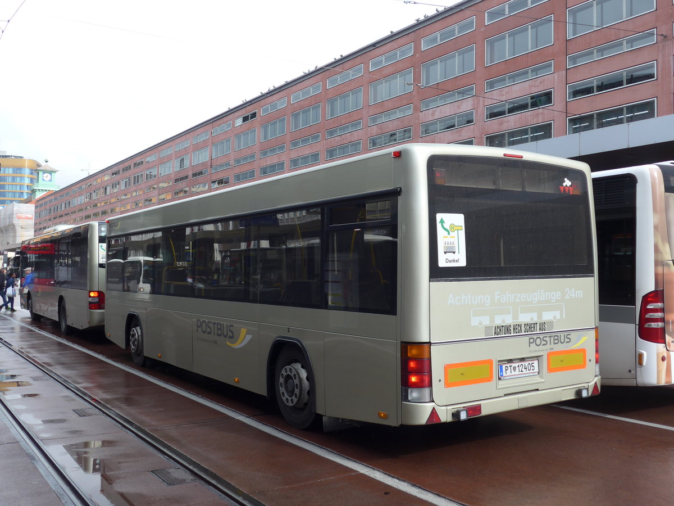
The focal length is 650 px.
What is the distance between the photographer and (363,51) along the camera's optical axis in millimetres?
55750

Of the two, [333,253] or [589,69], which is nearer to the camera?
[333,253]

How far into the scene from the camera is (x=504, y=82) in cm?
4503

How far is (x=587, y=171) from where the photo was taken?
663 cm

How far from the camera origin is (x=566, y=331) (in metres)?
6.25

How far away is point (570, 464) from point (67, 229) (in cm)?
1459

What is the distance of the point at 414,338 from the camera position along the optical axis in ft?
17.3

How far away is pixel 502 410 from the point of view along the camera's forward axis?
5.67 m

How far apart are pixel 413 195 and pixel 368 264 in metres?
0.77

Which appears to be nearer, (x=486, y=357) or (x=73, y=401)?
(x=486, y=357)

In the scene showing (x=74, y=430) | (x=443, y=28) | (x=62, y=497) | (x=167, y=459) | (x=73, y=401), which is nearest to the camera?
(x=62, y=497)

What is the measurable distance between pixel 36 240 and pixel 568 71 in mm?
33678

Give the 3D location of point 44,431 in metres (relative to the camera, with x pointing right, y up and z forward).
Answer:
(-3.07, -1.87, 6.80)

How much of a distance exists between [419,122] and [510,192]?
151 ft

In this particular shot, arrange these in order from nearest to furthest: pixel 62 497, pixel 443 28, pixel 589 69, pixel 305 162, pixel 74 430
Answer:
pixel 62 497 < pixel 74 430 < pixel 589 69 < pixel 443 28 < pixel 305 162

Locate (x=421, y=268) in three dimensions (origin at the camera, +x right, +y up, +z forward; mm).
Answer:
(689, -126, 5281)

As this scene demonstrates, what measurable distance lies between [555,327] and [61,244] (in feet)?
47.1

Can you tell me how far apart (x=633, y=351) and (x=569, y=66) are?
37.8 meters

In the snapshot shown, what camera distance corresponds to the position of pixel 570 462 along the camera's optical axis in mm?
5594

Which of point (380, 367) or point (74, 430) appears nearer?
point (380, 367)

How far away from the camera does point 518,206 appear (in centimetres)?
596

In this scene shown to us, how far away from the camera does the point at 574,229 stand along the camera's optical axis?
6434 millimetres

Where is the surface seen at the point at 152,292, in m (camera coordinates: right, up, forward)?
(-2.98, -0.64, 10.45)
